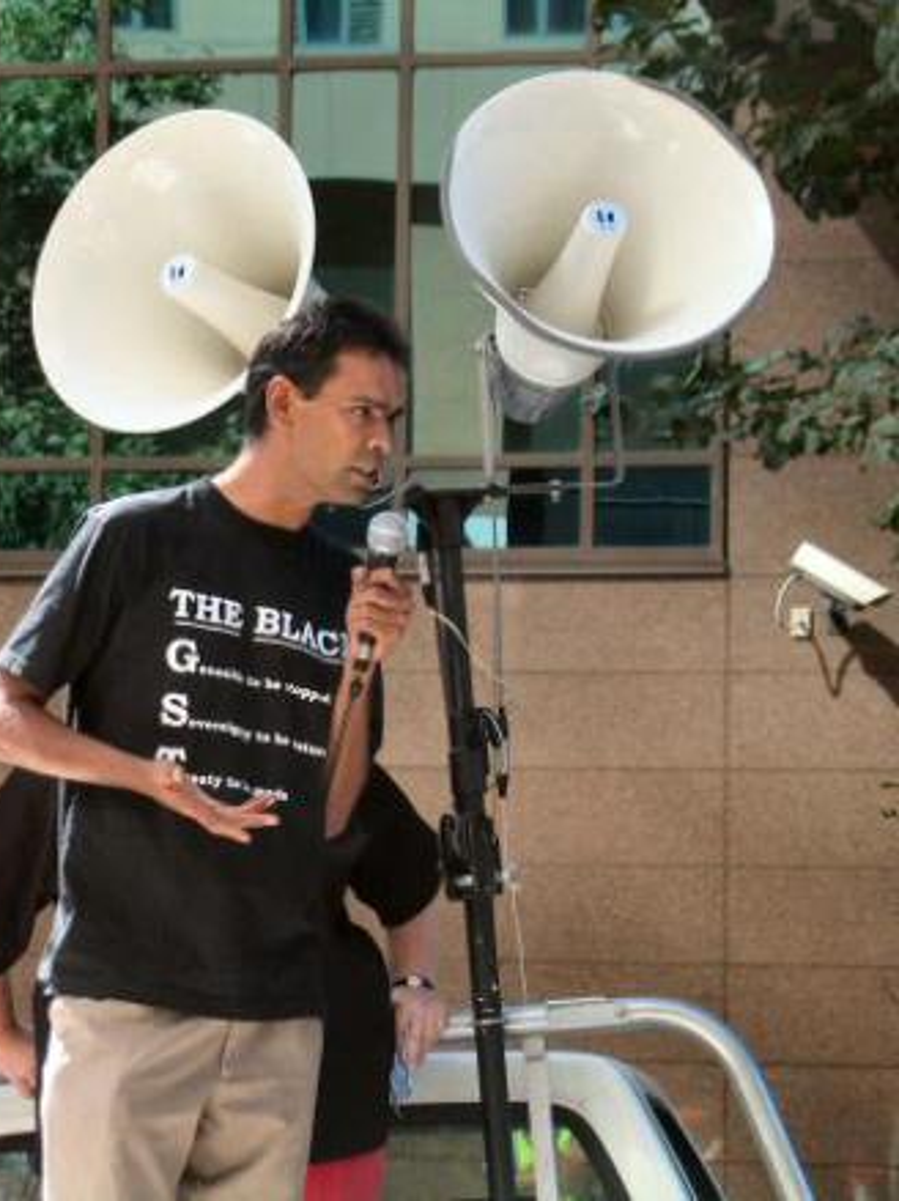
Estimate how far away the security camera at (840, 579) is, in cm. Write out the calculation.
Edge pixels: (795, 547), (884, 601)
True span: about 36.1 cm
Span in the image = sqrt((884 - 795)^2 + (601 - 547)^2) = 104 px
Focal length: about 4950 px
Distance = focal length * true span / span in the image = 4950 * 36.1 / 104 = 1718.2 cm
